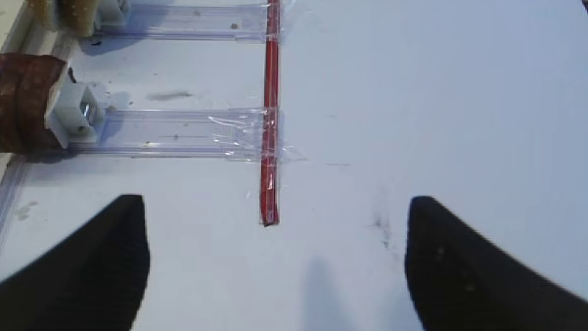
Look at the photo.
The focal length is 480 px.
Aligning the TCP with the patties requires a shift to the left.
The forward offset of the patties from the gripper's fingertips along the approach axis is 16.6 cm.
